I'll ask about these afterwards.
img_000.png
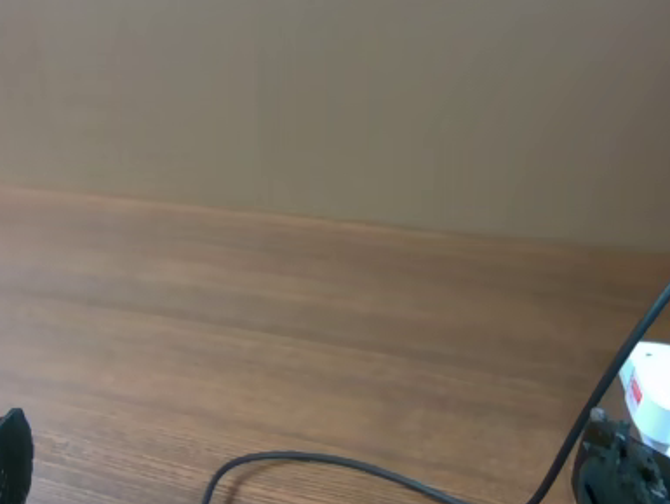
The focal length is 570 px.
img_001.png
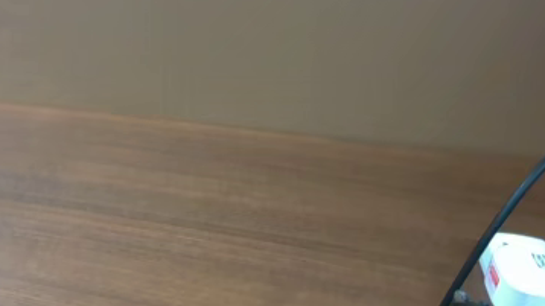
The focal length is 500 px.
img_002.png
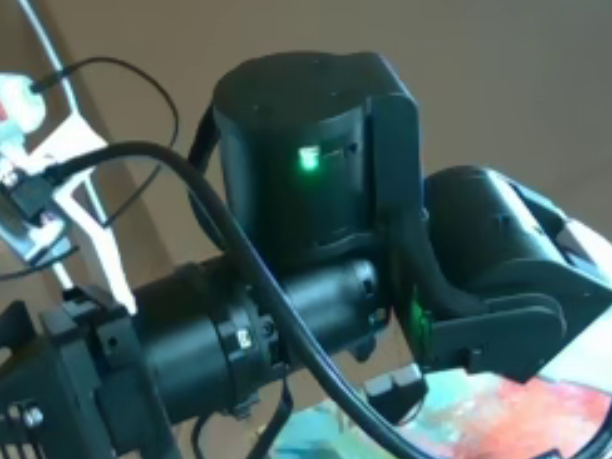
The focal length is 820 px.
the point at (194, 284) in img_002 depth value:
0.31 m
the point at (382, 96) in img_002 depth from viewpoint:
0.28 m
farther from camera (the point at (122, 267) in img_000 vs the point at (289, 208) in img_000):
the point at (289, 208) in img_000
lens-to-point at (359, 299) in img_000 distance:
0.49 m
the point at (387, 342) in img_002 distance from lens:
1.08 m
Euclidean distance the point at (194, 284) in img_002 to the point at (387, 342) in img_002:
0.79 m
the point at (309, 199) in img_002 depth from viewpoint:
0.29 m
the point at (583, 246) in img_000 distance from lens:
0.60 m
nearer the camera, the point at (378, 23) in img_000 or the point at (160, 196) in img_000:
the point at (378, 23) in img_000
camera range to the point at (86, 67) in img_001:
0.63 m
